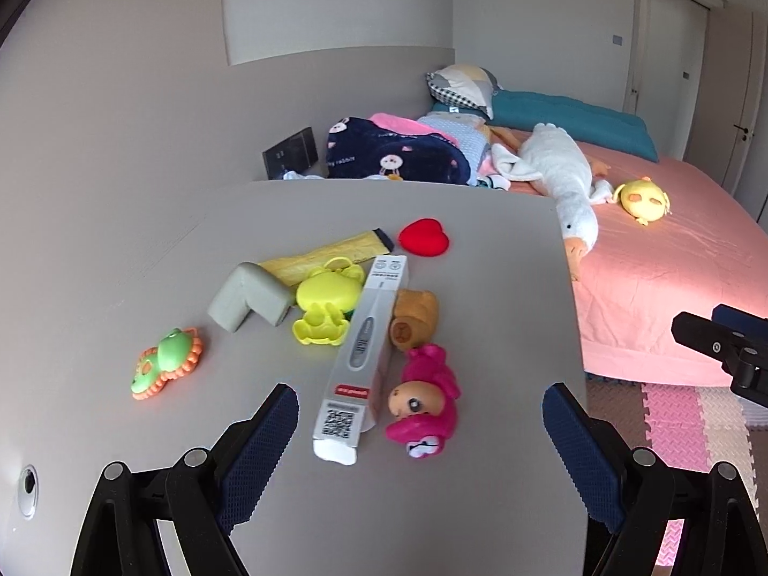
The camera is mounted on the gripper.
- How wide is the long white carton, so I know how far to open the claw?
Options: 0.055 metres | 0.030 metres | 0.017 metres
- 0.030 metres
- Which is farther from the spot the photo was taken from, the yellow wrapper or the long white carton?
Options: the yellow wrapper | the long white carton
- the yellow wrapper
